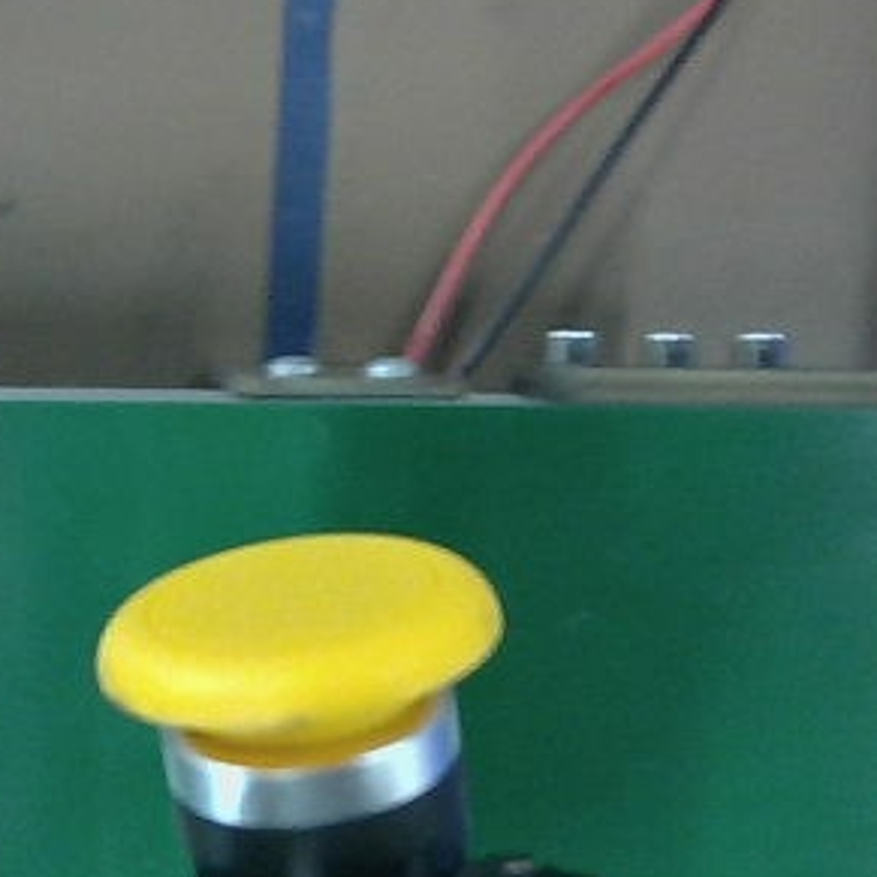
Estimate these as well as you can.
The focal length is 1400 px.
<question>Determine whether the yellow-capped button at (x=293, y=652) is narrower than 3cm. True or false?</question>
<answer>false</answer>
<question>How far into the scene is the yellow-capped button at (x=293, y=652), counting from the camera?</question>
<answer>Its depth is about 0.144m.</answer>
